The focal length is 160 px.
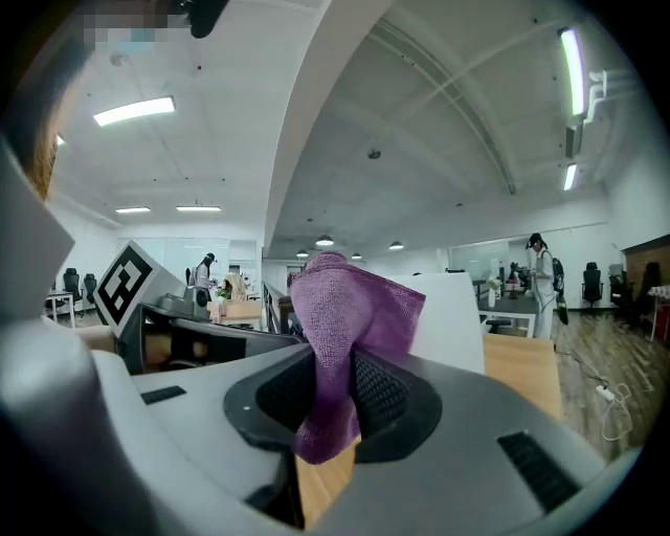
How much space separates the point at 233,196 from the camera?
4441 millimetres

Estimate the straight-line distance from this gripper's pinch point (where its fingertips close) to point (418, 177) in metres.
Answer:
4.777

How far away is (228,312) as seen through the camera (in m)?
1.406

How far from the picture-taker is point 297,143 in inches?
42.59

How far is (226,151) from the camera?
2597 mm

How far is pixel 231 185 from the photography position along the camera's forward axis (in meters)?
3.878

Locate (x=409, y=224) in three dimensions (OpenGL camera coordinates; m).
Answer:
(3.465, 1.926, -6.562)

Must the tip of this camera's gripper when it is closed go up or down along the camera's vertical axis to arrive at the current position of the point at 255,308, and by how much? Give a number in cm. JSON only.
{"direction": "down", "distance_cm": 44.0}

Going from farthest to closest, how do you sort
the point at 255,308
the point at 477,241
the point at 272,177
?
1. the point at 477,241
2. the point at 255,308
3. the point at 272,177

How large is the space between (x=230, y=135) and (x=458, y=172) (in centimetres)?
523.7

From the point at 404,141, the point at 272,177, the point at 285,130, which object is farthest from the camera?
the point at 404,141

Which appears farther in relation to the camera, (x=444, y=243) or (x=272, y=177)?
(x=444, y=243)

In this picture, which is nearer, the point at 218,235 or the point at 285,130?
the point at 285,130

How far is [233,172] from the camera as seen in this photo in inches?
131.65

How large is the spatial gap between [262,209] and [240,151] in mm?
2549

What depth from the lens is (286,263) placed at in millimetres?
8259

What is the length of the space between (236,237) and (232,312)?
444.7 cm

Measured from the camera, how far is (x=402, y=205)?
203.60 inches

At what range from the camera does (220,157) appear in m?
2.725

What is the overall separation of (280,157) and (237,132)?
7.471 feet

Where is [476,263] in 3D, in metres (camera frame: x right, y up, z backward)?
(5.590, 0.155, -4.873)

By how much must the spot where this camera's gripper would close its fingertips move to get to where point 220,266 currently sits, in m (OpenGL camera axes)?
(-3.805, 0.082, -4.588)

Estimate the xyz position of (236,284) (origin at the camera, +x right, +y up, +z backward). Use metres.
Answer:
(-1.908, -0.335, -2.822)

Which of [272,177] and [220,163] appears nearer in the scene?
[272,177]

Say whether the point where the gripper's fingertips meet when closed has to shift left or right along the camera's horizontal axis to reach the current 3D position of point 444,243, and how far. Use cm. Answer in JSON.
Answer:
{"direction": "right", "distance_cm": 440.4}

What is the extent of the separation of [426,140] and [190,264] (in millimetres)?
7483

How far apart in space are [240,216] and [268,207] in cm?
359.3
